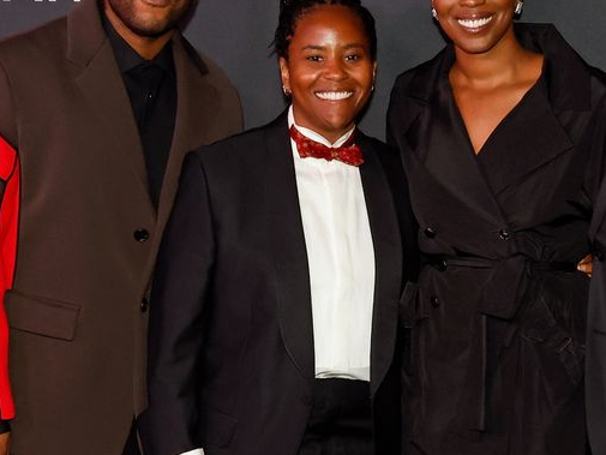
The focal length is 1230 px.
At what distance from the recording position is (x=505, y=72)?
9.32 feet

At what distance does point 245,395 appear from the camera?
8.32 feet

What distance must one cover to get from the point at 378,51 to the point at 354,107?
81 centimetres

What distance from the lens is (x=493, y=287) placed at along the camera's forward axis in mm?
2657

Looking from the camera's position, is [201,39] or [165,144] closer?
[165,144]

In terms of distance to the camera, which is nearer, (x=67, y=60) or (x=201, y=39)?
(x=67, y=60)

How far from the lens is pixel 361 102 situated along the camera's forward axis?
2.65m

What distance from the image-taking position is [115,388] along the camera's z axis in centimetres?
284

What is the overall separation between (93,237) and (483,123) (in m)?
0.92

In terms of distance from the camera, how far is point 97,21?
9.49 ft

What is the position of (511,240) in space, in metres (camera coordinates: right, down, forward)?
(0.46, 0.03, 2.68)

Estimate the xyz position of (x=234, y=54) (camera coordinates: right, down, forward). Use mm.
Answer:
(-190, -483, 3455)

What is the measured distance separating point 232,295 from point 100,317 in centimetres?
40

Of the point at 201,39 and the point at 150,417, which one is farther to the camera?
the point at 201,39

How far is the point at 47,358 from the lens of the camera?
2.80 m

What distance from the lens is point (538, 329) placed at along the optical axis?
105 inches

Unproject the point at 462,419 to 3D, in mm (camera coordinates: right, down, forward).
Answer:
(354, 426, 2714)

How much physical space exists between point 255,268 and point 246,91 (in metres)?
1.03

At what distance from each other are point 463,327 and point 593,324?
31 centimetres

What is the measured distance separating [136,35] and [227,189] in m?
0.57

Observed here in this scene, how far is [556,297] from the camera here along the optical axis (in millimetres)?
2670
